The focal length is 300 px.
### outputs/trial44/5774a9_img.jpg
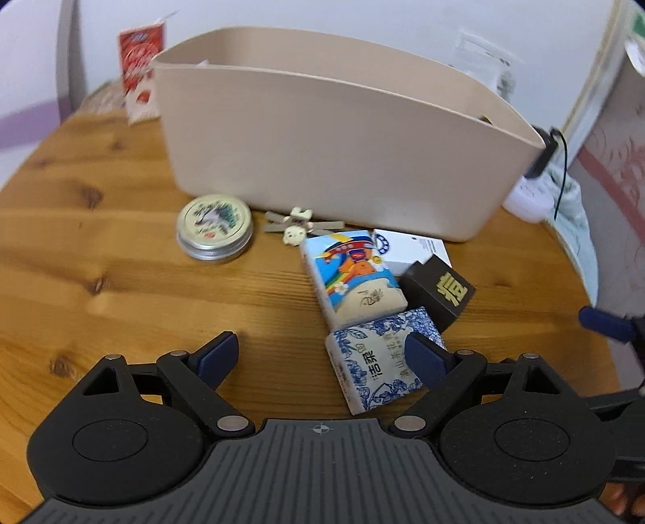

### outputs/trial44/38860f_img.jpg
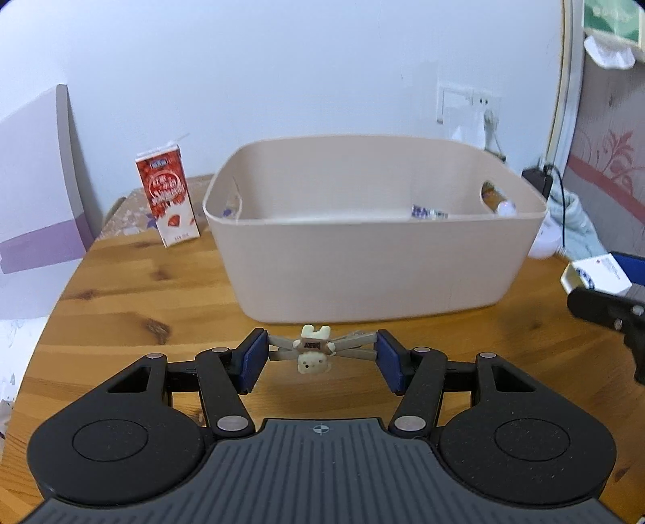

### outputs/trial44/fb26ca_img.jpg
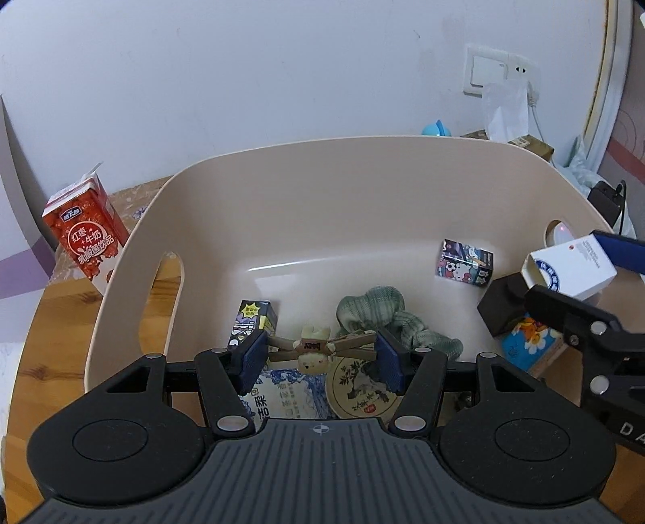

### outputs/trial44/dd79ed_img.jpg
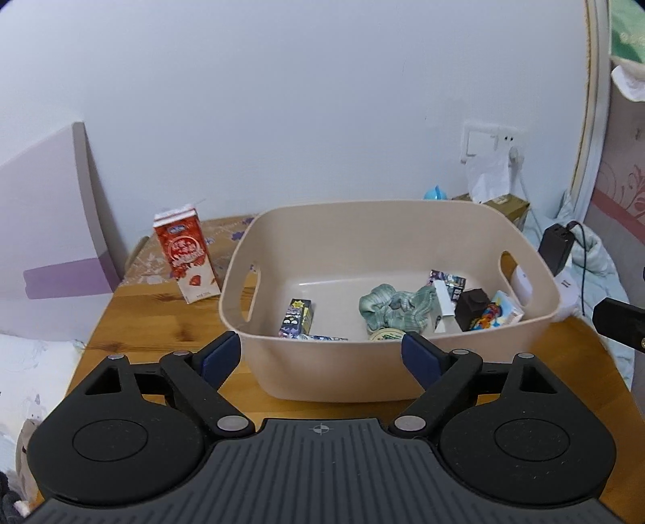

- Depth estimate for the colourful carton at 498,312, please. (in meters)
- 0.267 metres.
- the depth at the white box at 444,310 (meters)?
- 0.317 metres.
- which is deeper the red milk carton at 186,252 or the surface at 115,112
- The surface at 115,112.
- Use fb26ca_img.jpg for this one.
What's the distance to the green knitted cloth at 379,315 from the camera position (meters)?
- 0.208 metres.
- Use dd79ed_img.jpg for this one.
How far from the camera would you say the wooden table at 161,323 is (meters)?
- 0.372 metres.
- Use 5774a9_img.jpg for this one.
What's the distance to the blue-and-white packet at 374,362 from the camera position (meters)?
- 0.150 metres.
